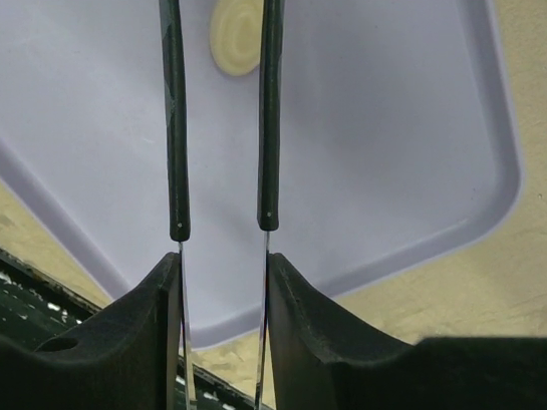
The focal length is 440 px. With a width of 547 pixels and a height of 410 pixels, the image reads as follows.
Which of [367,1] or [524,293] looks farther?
[524,293]

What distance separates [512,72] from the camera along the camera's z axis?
209 millimetres

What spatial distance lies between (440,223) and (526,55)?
88 millimetres

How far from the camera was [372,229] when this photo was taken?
24.1 centimetres

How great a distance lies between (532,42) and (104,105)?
19.0 centimetres

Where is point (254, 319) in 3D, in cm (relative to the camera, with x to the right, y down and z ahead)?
(-1.2, 6.9, 26.3)

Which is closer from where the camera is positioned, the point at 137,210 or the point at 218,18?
the point at 218,18

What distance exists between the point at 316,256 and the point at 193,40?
13.1 cm

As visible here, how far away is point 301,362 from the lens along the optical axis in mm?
71

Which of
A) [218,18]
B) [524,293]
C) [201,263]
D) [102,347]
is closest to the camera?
[102,347]

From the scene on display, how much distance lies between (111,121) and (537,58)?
19.3 centimetres

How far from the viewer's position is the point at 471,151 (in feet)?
0.734

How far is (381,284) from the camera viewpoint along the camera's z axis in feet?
0.884

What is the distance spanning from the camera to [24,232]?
0.222 m

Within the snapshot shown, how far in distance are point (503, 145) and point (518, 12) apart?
59 millimetres

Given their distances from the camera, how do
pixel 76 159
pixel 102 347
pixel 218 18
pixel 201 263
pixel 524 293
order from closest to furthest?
pixel 102 347 < pixel 218 18 < pixel 76 159 < pixel 201 263 < pixel 524 293

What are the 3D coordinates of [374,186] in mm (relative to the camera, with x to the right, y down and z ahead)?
(51, -9, 228)

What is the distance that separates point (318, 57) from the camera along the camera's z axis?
191mm

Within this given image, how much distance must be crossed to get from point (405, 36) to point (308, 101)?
4.8 cm

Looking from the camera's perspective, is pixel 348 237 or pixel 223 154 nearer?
pixel 223 154

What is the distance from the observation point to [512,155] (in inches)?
8.71

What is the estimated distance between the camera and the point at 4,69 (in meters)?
0.177

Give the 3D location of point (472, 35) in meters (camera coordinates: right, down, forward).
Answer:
(0.083, -0.071, 0.193)
